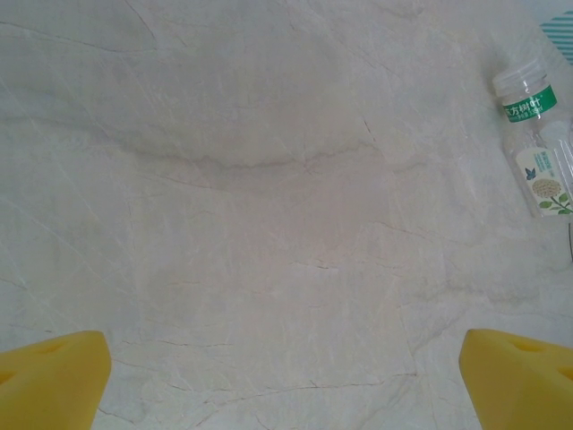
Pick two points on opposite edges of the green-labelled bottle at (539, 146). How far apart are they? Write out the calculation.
True span ≈ 15.5 cm
Edge pixels: (526, 62), (551, 216)
Span in pixels = √((551 - 526)² + (216 - 62)²) = 156 px
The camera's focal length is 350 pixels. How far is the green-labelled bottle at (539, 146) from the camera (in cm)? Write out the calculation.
Distance = focal length · true span / span in pixels = 350 · 15.5 / 156 = 34.8 cm
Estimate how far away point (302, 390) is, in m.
0.229
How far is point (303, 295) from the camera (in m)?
0.234
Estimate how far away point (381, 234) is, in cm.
27.2
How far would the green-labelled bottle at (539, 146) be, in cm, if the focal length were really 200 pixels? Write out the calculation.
Distance = focal length · true span / span in pixels = 200 · 15.5 / 156 = 19.9 cm
